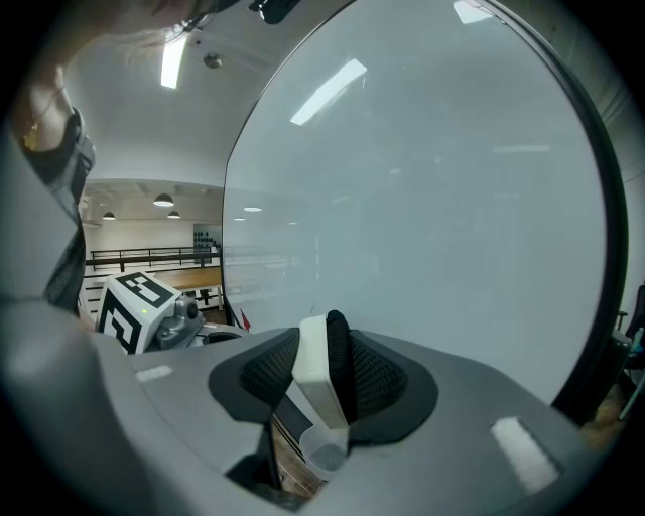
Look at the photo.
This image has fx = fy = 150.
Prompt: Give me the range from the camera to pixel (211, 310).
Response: 2182 millimeters

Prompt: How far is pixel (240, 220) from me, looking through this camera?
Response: 470 millimeters

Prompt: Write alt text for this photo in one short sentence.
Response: A gripper holds a black and white eraser in front of a large whiteboard in an indoor space.

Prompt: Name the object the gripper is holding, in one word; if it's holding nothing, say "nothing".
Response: eraser

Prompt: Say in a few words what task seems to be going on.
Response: wiping a whiteboard

